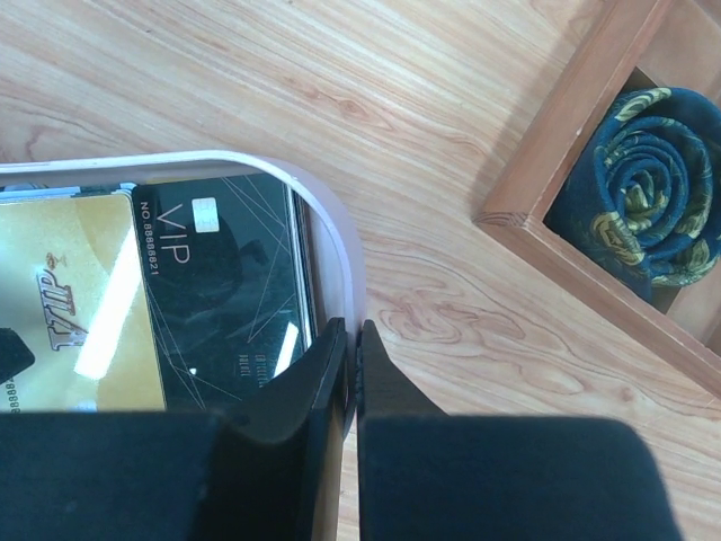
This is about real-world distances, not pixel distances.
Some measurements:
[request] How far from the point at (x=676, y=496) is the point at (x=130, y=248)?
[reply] 343 mm
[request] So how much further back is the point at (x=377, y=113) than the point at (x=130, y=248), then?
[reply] 71 mm
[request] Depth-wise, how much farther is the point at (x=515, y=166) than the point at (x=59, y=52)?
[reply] 38 mm
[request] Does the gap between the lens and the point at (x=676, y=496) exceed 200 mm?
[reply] yes
